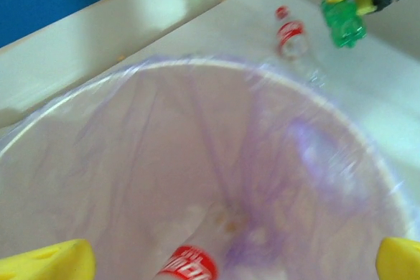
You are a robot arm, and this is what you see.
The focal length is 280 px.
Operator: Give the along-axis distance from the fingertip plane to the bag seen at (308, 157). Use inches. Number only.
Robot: 5.2
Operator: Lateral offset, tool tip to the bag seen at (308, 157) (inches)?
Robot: 2.4 to the right
